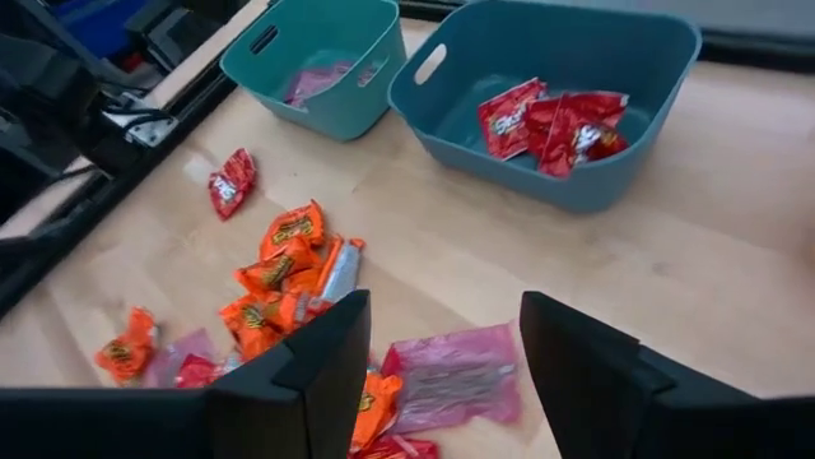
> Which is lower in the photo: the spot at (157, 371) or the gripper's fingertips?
In the photo, the spot at (157, 371) appears lower than the gripper's fingertips.
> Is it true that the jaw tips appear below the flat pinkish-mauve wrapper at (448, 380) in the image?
No.
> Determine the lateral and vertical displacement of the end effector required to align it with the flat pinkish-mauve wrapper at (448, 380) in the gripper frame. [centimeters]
The sideways and vertical offset from the gripper's axis to the flat pinkish-mauve wrapper at (448, 380) is 2 cm right and 14 cm down.
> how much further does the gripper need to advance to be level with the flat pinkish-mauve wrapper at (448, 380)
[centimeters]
In the gripper's forward direction, the gap from the tips to the flat pinkish-mauve wrapper at (448, 380) measures 13 cm.
